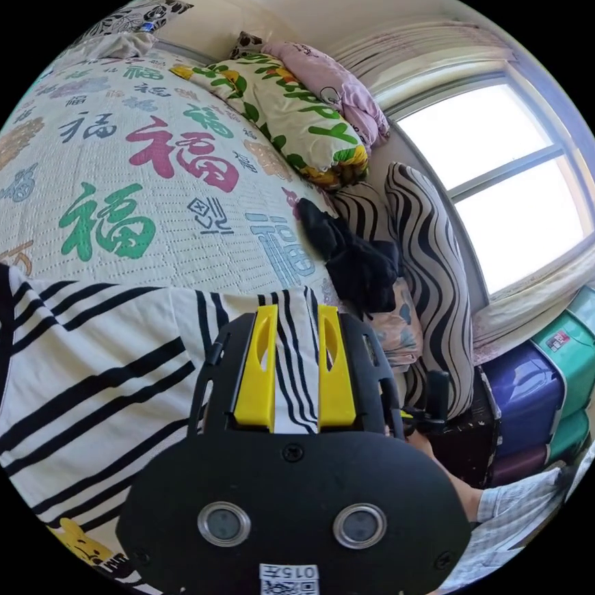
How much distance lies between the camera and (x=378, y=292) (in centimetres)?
49.5

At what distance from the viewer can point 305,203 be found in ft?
1.655

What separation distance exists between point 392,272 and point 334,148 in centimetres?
51.6

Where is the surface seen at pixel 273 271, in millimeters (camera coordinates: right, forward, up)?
(-41, 320, 43)

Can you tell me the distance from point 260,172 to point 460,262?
0.797 m

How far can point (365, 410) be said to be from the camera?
0.061m

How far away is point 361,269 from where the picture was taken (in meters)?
0.499

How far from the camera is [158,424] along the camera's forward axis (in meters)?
0.118

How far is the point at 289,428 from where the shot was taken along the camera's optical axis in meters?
0.221

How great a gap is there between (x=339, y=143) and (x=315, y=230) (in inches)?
18.07

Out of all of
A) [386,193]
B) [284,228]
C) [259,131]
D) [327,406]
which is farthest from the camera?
[386,193]

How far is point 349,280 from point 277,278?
0.246 meters

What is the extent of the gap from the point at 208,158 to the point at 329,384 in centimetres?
42.9

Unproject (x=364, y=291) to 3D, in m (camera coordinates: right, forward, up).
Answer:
(0.184, 0.504, 0.016)

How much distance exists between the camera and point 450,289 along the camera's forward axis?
543 mm

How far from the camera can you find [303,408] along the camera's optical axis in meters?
0.254

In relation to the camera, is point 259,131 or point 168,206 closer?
point 168,206

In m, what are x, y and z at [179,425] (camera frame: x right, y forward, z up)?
(-0.108, 0.131, -0.115)

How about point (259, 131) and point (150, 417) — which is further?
point (259, 131)

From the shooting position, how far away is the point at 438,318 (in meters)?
0.542

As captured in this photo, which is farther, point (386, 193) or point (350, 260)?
point (386, 193)

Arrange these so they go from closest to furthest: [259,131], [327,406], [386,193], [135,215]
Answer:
[327,406] < [135,215] < [259,131] < [386,193]

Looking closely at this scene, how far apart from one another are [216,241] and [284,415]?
0.255 m
